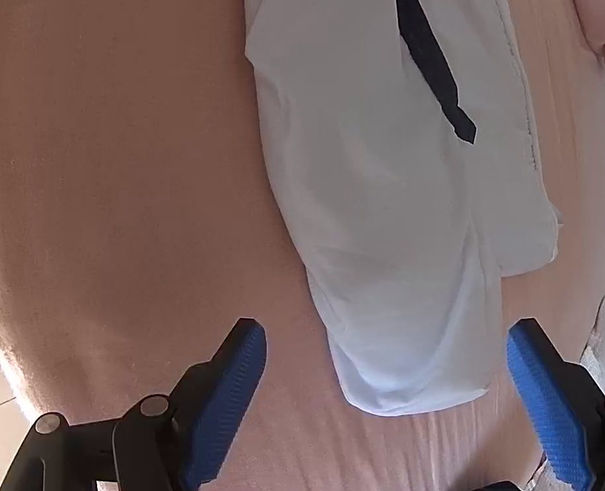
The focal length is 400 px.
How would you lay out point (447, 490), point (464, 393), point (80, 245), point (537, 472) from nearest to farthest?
point (80, 245), point (464, 393), point (447, 490), point (537, 472)

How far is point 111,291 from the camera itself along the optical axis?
0.12 meters

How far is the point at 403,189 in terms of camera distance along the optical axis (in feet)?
0.48

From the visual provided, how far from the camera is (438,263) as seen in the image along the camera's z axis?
157 mm

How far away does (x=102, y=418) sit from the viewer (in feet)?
0.36

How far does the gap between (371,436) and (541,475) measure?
0.46m

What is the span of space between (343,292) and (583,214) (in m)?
0.61

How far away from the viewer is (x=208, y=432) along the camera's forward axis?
78 millimetres

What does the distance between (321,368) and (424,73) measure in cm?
13.3

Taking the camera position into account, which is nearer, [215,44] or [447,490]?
[215,44]

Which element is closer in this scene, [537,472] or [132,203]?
[132,203]

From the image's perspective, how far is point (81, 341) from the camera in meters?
0.11

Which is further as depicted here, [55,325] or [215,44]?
[215,44]

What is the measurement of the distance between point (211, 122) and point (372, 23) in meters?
0.07

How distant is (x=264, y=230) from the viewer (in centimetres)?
15.3

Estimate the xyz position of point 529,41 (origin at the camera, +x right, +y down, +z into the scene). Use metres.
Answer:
(0.254, -0.238, 0.374)

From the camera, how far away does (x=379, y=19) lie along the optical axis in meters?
0.12

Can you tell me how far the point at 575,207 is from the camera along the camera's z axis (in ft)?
1.69

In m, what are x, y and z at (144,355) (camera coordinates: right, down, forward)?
(-0.052, 0.036, 0.122)

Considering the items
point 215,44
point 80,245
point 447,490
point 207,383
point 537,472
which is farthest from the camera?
point 537,472

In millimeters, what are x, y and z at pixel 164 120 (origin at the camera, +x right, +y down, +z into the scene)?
(-46, -39, 124)

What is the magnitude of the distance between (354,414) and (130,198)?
0.14 metres
